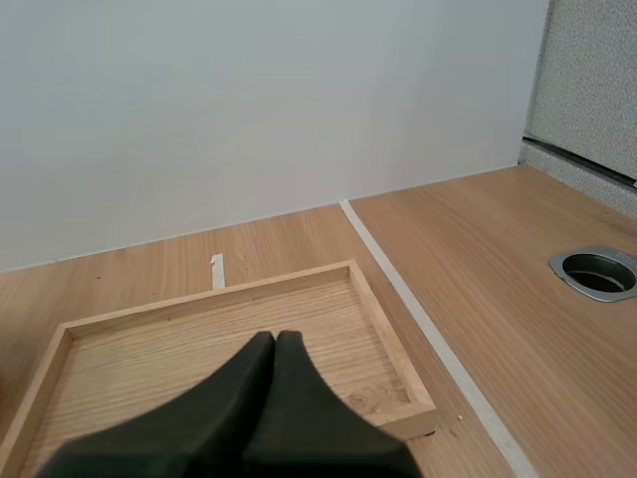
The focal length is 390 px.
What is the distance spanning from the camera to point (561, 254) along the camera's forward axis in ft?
1.217

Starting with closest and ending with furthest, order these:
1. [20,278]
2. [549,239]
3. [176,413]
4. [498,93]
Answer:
[176,413] → [549,239] → [20,278] → [498,93]

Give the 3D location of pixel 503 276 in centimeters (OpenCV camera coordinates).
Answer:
(16.9, 3.1, 35.6)

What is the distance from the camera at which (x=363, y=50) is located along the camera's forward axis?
1.353 ft

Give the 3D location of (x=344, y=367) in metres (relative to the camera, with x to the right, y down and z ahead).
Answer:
(0.017, 0.091, 0.279)

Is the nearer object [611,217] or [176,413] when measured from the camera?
[176,413]

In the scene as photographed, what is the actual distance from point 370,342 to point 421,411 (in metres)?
0.076

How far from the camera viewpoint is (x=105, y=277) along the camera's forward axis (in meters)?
0.416

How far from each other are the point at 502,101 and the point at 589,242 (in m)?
0.212

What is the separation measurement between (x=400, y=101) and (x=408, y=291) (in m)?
0.235

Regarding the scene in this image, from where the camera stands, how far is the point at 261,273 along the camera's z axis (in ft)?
1.299

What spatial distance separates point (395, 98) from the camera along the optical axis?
45.0 cm

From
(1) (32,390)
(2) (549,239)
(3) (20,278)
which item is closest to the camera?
(1) (32,390)

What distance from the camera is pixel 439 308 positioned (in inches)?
13.04

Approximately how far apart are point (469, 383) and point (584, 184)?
33.7 cm

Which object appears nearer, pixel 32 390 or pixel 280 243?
pixel 32 390

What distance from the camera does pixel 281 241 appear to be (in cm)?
44.3

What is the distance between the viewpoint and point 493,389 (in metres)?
0.262

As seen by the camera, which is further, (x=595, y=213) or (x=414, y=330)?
(x=595, y=213)

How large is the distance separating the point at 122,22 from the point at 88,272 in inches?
10.23

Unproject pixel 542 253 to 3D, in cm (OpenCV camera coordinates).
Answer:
(21.9, 1.0, 37.8)

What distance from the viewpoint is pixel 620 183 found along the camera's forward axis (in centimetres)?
42.3

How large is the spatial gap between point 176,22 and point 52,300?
301 millimetres
